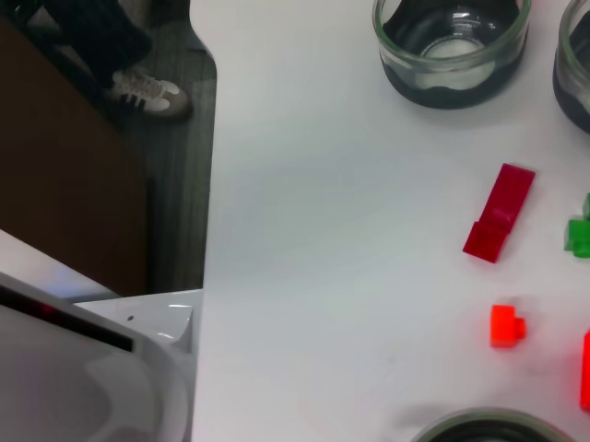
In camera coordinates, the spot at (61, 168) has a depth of 100.8 cm.
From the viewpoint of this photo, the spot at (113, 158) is 125.8 cm away.
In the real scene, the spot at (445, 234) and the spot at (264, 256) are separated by 9.9 cm, point to point.
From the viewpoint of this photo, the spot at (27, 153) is 91.2 cm away.
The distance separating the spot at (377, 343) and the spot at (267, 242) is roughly 8.4 cm.
